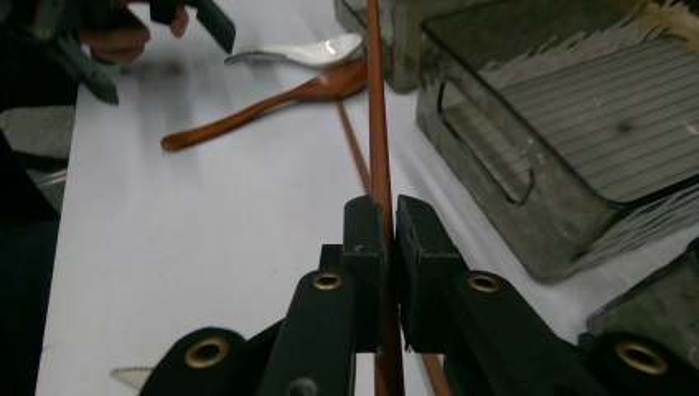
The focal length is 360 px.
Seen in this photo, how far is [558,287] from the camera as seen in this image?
0.19 metres

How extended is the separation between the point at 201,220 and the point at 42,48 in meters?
0.14

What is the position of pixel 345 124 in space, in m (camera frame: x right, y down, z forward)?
(-0.002, -0.058, 0.278)

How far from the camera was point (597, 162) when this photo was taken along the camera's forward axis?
23.6cm

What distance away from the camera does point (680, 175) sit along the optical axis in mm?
224

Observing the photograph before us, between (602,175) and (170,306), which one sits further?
(602,175)

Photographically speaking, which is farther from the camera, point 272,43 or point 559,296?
point 272,43

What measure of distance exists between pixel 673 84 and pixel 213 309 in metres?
0.37

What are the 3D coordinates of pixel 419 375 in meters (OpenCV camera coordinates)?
(0.034, 0.085, 0.171)

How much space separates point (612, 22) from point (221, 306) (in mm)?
349

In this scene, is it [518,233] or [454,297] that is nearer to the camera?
[454,297]

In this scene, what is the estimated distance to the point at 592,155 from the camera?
9.41 inches

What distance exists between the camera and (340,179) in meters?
0.25

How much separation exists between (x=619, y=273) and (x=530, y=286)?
0.05 meters

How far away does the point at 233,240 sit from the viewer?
0.23 metres

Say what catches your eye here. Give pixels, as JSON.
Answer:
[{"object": "brown chopstick", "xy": [379, 124]}]

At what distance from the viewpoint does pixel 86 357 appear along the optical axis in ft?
0.63

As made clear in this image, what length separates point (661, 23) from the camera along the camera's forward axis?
0.30 meters
